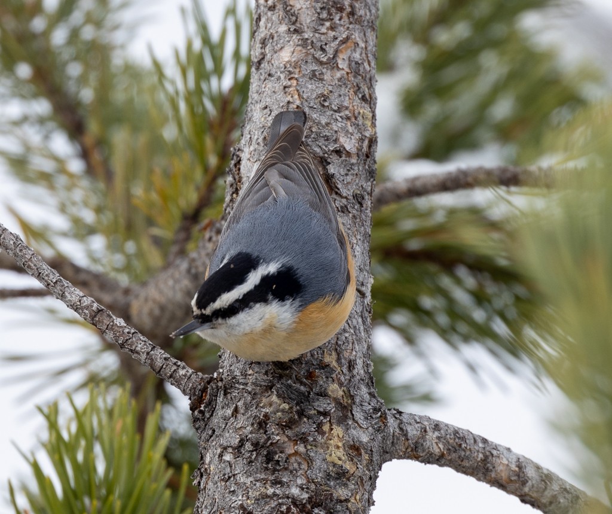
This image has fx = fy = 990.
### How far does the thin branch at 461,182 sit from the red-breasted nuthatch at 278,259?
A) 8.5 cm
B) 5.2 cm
A)

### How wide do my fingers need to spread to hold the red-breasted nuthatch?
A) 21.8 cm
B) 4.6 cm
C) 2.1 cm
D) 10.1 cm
B)

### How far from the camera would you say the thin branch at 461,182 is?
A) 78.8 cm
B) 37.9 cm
B)

